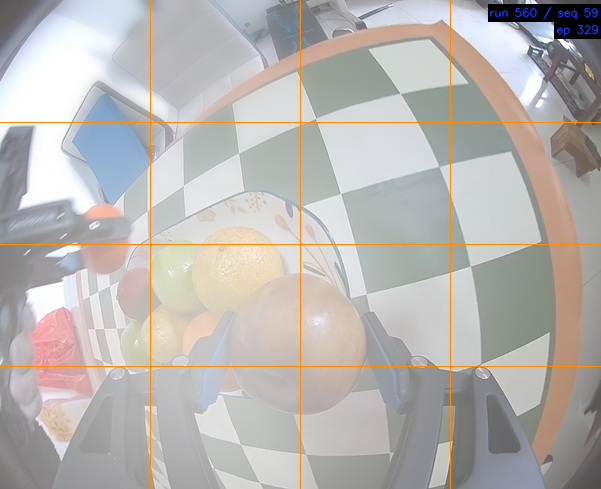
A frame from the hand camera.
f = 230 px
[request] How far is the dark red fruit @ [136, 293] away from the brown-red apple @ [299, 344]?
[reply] 7.5 inches
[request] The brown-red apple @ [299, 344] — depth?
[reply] 3.0 inches
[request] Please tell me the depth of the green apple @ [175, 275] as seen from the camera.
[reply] 6.1 inches
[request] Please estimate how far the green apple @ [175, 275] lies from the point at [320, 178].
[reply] 5.3 inches
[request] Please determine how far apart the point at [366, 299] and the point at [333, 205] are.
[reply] 2.9 inches
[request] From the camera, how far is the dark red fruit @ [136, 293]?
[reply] 7.2 inches
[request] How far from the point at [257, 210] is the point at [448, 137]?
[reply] 6.5 inches
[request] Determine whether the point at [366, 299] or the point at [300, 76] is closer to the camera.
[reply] the point at [366, 299]
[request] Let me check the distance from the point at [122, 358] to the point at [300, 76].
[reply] 19.7 inches
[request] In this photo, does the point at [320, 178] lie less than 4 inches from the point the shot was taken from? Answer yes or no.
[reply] no
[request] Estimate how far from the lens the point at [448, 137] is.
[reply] 5.3 inches
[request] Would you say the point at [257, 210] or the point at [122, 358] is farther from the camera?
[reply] the point at [122, 358]
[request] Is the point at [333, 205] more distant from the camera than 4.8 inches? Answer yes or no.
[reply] yes
